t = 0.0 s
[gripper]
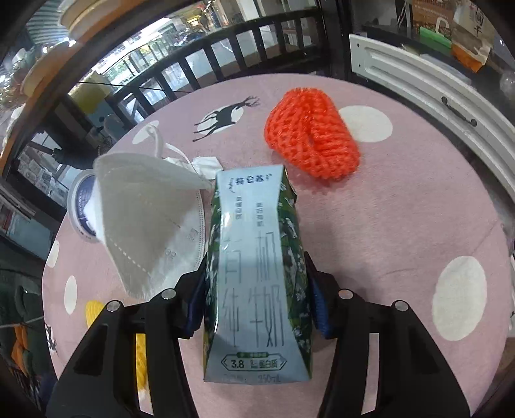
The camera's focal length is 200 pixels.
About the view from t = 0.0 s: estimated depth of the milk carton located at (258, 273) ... 81 millimetres
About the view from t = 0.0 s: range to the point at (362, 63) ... 433 millimetres
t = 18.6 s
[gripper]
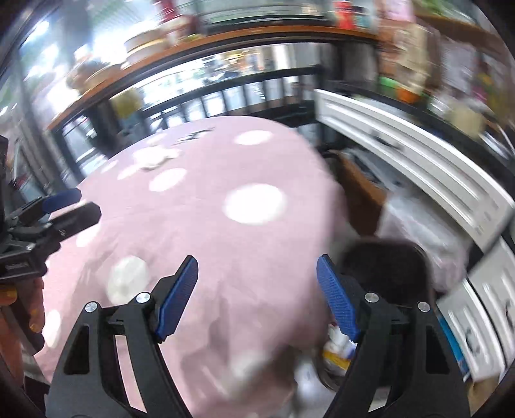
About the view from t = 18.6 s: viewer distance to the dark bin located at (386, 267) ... 368 millimetres
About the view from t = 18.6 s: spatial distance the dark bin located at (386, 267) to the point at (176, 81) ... 1515 millimetres
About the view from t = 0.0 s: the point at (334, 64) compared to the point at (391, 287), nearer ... the point at (391, 287)
